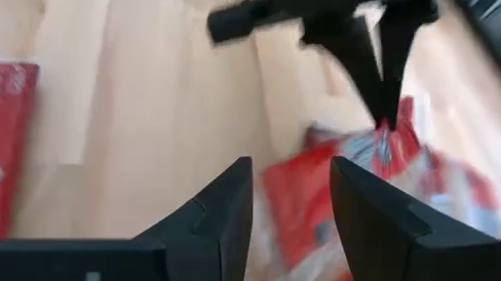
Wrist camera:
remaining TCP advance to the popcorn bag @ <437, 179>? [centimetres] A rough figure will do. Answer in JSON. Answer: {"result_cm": 17}
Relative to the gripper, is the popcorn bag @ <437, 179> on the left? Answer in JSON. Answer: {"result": false}
